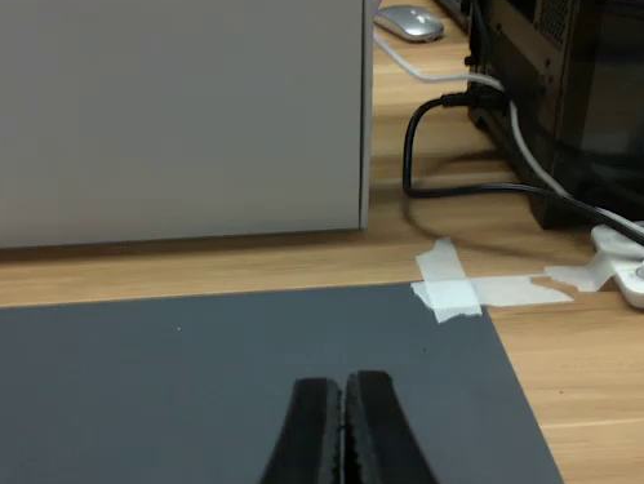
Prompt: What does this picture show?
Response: A black gripper is over a dark grey mat taped to a wooden tabletop, with a large grey panel, a silver mouse, black and white cables and a black electronic device behind it.

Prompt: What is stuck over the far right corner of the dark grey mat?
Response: Strips of white tape

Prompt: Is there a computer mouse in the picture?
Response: Yes, there is one

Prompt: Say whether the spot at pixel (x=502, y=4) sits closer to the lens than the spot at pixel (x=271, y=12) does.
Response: Nope.

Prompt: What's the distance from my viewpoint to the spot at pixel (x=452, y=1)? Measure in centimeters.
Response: Around 103.3 centimetres.

